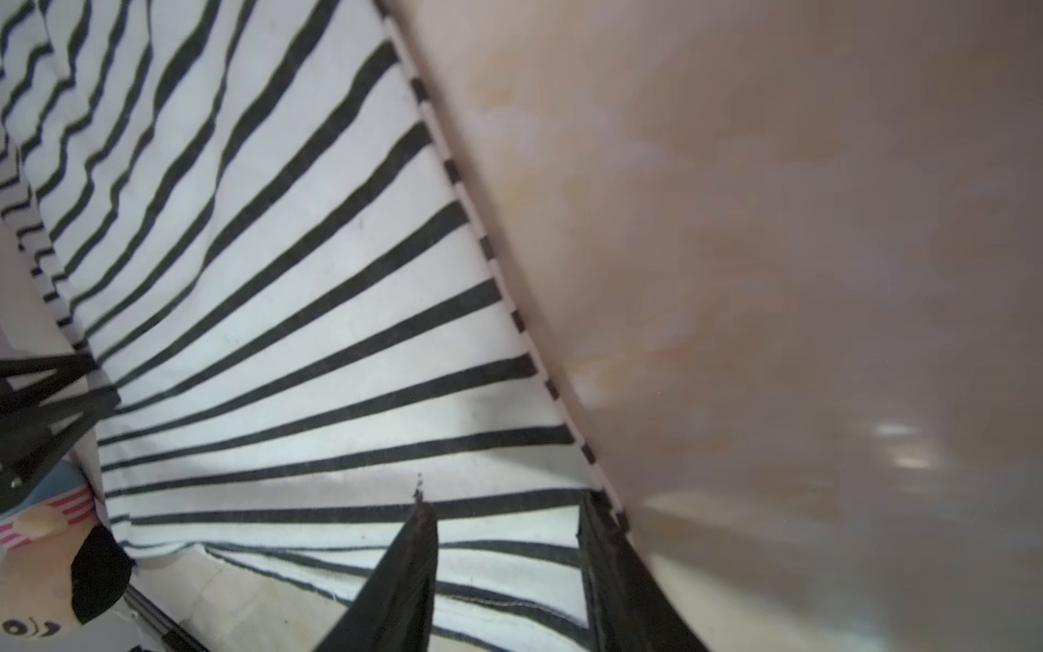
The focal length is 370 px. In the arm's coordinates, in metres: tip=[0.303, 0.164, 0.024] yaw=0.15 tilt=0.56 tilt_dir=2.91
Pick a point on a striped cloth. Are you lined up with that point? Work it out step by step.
Striped cloth: at (237, 211)
Spot straight below the gripper: (527, 483)
Error right in the image ≈ -0.105 m
Error up in the image ≈ 0.070 m
Image right, in the arm's axes = (cos(yaw), sin(yaw)) = (cos(0.15), sin(0.15)) = (0.989, 0.149)
Image up, in the arm's axes = (-sin(yaw), cos(yaw)) = (-0.149, 0.989)
Move = error right × image right + error up × image up = -0.105 × (0.989, 0.149) + 0.070 × (-0.149, 0.989) = (-0.114, 0.054) m
Target = tip + move = (0.303, 0.164) + (-0.114, 0.054) = (0.189, 0.218) m
Distance to move = √((-0.114)² + 0.054²) = 0.126 m
Lined up (within 0.02 m)? 0.126 ≥ 0.02, so no
